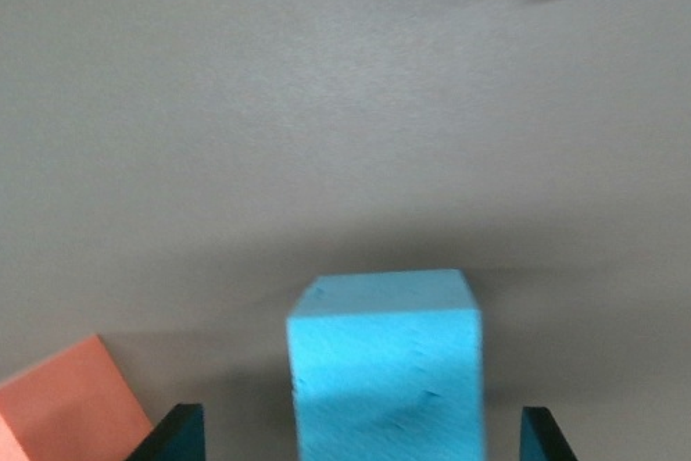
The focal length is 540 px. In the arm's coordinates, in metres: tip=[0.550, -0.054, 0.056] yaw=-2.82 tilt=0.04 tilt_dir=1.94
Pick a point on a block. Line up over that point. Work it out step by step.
Block: at (386, 381)
Going straight down, the gripper lands at: (365, 414)
Error right in the picture ≈ 0.007 m
Error up in the picture ≈ 0.009 m
Picture right, in the arm's axes = (cos(yaw), sin(yaw)) = (cos(-2.82), sin(-2.82)) = (-0.949, -0.316)
Picture up, in the arm's axes = (-sin(yaw), cos(yaw)) = (0.316, -0.949)
Move = error right · picture right + error up · picture up = 0.007 · (-0.949, -0.316) + 0.009 · (0.316, -0.949) = (-0.004, -0.011) m
New position = tip + move = (0.550, -0.054) + (-0.004, -0.011) = (0.546, -0.065) m
Length of the move = √((-0.004)² + (-0.011)²) = 0.012 m
Lined up already (within 0.02 m)? 0.012 < 0.02, so yes
